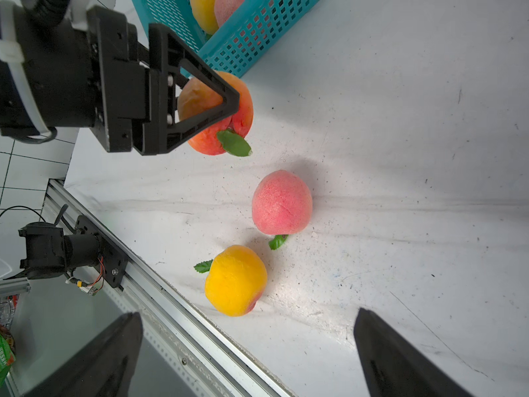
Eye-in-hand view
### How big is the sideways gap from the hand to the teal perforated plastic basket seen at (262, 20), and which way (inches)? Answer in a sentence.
Lining my fingers up with the teal perforated plastic basket seen at (262, 20) takes a sideways move of 0.7 inches to the right.

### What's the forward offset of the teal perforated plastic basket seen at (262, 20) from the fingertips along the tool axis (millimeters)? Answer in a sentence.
Along the gripper's pointing direction, the teal perforated plastic basket seen at (262, 20) lies ahead of the fingertips by 266 millimeters.

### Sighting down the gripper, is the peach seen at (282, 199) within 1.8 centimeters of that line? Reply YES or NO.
NO

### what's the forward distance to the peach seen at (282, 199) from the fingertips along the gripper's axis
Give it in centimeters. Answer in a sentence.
For the fingertips to be even with the peach seen at (282, 199), the arm must advance 14.8 centimeters.

